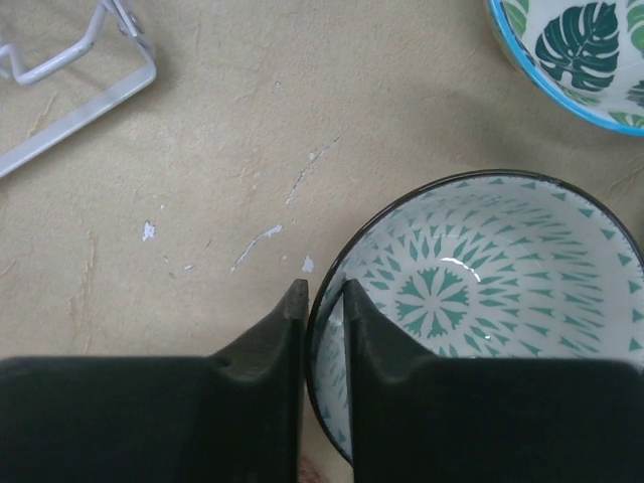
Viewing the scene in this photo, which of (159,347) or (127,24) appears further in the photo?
(159,347)

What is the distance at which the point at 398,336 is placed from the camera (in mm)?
92

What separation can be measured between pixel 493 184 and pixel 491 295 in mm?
58

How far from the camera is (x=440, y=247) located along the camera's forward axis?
17.6 cm

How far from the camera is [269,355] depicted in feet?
0.260

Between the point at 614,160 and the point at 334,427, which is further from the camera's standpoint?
the point at 614,160

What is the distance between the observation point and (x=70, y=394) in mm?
33

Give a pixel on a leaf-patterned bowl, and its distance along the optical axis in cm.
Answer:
(579, 50), 15.6 cm

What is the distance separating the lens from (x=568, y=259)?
0.156 m

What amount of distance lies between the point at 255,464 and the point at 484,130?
0.161 meters

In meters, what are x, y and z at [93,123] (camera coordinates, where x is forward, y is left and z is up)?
(0.160, 0.096, 0.051)

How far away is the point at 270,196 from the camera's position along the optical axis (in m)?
0.170

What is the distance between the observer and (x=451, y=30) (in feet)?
0.529

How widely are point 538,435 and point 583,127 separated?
0.607 feet

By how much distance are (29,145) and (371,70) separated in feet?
0.469

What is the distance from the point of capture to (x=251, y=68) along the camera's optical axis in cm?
15.9

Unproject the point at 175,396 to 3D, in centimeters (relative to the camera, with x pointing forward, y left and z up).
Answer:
(3.2, 1.3, -1.2)

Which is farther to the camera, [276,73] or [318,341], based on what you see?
[276,73]
